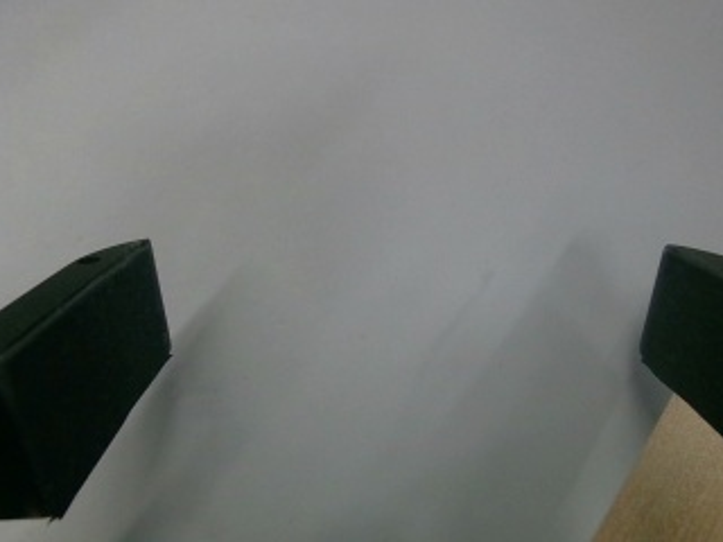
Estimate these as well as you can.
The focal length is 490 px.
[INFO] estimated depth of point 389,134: 12.6 cm
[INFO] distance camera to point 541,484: 9.5 cm
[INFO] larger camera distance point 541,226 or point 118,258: point 541,226
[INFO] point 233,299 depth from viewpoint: 10.9 cm
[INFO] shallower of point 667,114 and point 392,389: point 392,389
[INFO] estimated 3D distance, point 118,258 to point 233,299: 3.6 cm
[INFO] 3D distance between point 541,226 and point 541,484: 5.7 cm
